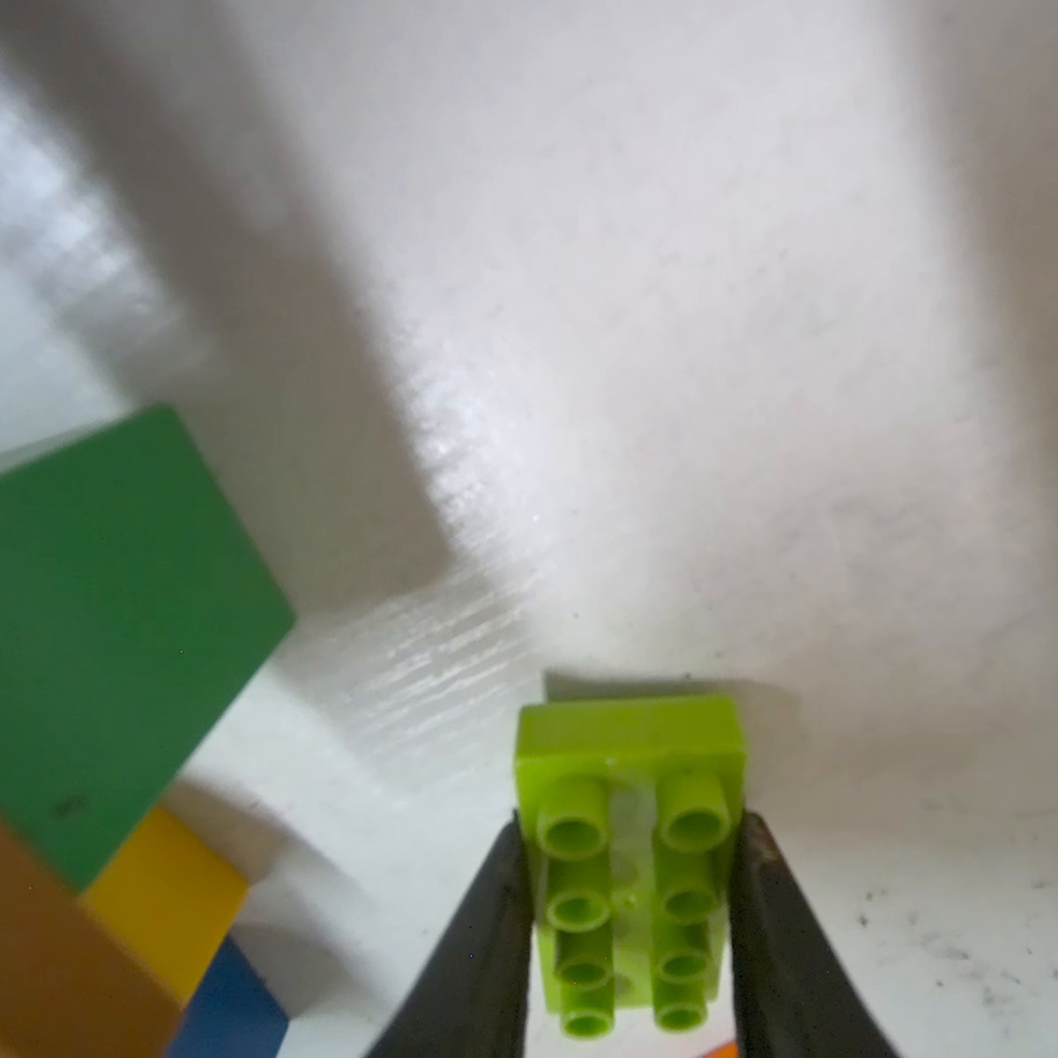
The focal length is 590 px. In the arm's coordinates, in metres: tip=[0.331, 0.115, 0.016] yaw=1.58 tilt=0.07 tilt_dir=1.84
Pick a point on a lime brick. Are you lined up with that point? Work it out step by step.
Lime brick: pixel (630, 742)
Where the gripper would land: (619, 859)
Gap right in the picture: about 0.001 m
Gap up in the picture: about 0.023 m
Picture right, in the arm's axes = (cos(yaw), sin(yaw)) = (cos(1.58), sin(1.58)) = (-0.009, 1.000)
Picture up, in the arm's axes = (-sin(yaw), cos(yaw)) = (-1.000, -0.009)
Move = gap right * picture right + gap up * picture up = 0.001 * (-0.009, 1.000) + 0.023 * (-1.000, -0.009) = (-0.023, 0.001) m
New position = tip + move = (0.331, 0.115) + (-0.023, 0.001) = (0.308, 0.116) m
Distance to move = sqrt((-0.023)^2 + 0.001^2) = 0.023 m
Lined up (within 0.02 m)? 0.023 >= 0.02, so no
